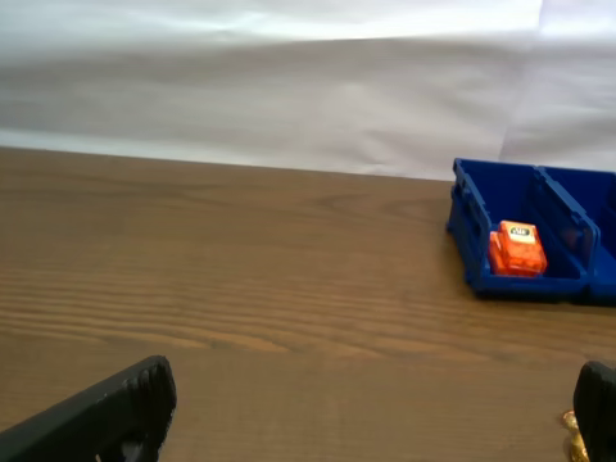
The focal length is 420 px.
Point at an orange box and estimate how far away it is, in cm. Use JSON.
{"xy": [521, 254], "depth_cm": 38.8}
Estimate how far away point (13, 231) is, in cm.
42.4
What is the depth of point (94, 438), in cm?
7.4
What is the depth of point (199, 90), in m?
0.561
